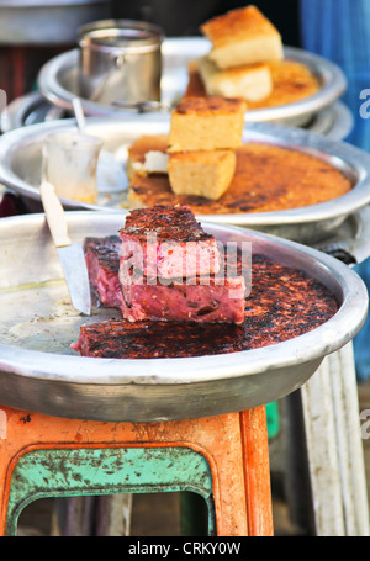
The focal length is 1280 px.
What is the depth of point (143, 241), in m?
1.162
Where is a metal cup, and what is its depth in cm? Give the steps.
Pixel: (120, 62)
Edges: (119, 104), (121, 20)
Apparent size = sqrt((121 - 119)^2 + (104 - 20)^2) = 84 px
True size: about 13.8 cm
Distance = focal length * true size / apparent size = 1280 * 13.8 / 84 = 210.3 cm
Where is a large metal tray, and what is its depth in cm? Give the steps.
Pixel: (178, 81)
Edges: (40, 77), (345, 86)
Apparent size = sqrt((345 - 40)^2 + (86 - 77)^2) = 305 px
True size: about 53.6 cm
Distance = focal length * true size / apparent size = 1280 * 53.6 / 305 = 224.9 cm
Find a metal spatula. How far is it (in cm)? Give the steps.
Pixel: (67, 250)
Edges: (43, 181), (88, 315)
Apparent size = sqrt((88 - 43)^2 + (315 - 181)^2) = 141 px
True size: about 14.2 cm
Distance = focal length * true size / apparent size = 1280 * 14.2 / 141 = 128.9 cm
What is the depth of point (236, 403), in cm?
109.9
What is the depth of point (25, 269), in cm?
132.6
